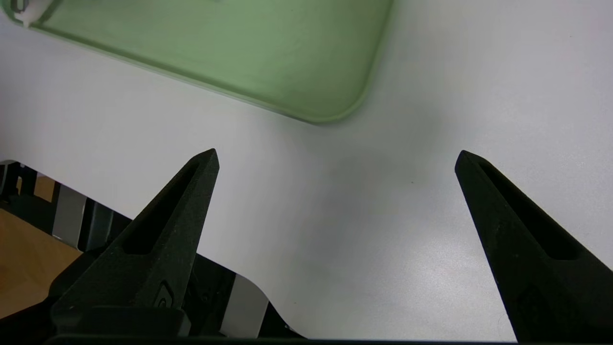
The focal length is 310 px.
How much distance separates the camera from the white table near (382, 216) in mm? Use a full sentence. Answer: The white table near (382, 216) has a depth from the camera of 221 mm.
Say how far the white table near (382, 216) is from the spot at pixel (570, 110). (Unit: mm) Use a full sentence. Answer: The distance from the white table near (382, 216) to the spot at pixel (570, 110) is 128 mm.
depth of the spot at pixel (335, 56)
(Unit: mm) Use a full sentence. Answer: The estimated depth of the spot at pixel (335, 56) from the camera is 220 mm.
Depth estimate for the spot at pixel (207, 102), please. (Unit: mm) Use a full sentence. Answer: The depth of the spot at pixel (207, 102) is 256 mm.
Depth of the spot at pixel (136, 172) from the viewer in mm? Use a full sentence. Answer: Seen from the camera, the spot at pixel (136, 172) lies at a depth of 286 mm.
distance from the spot at pixel (136, 172) to the spot at pixel (182, 156) in mm? Use a full sentence. Answer: The vector from the spot at pixel (136, 172) to the spot at pixel (182, 156) has a length of 55 mm.
